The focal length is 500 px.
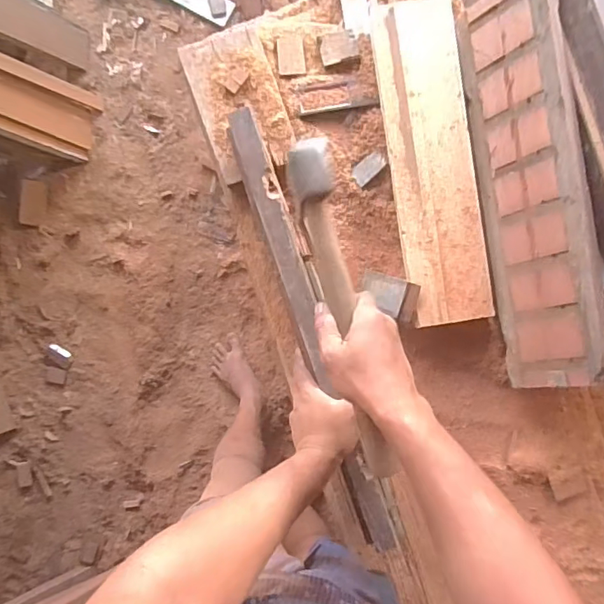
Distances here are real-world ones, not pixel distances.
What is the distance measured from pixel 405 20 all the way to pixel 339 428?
55.6cm

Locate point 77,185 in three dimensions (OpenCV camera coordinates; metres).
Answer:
(-0.584, -0.298, 1.366)

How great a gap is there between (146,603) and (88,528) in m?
1.256

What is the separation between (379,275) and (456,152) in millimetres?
196

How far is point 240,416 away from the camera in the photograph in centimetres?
117.5

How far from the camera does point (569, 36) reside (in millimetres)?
661

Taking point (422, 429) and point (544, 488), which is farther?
point (544, 488)

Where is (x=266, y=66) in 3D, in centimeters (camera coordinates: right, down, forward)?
(-4.8, -33.1, 74.7)

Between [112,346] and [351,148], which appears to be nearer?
[351,148]

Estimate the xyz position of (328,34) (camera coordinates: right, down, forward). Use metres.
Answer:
(0.041, -0.384, 0.763)

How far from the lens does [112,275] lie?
137.0 centimetres

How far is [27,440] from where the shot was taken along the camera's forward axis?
1.368 metres

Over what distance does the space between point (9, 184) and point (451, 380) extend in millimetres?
1234

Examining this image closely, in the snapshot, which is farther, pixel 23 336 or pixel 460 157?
pixel 23 336

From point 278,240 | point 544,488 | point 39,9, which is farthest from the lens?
point 39,9

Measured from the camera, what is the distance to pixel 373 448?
50.5 cm

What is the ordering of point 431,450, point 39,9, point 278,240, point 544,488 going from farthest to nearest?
point 39,9, point 544,488, point 278,240, point 431,450

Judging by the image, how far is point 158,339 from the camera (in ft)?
4.466

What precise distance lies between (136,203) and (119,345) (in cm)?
38.3

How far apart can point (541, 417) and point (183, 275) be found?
95.7 centimetres

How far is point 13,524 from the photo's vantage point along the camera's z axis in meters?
1.344

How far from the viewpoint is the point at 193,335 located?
1.391 m

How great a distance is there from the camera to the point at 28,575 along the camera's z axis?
4.490ft
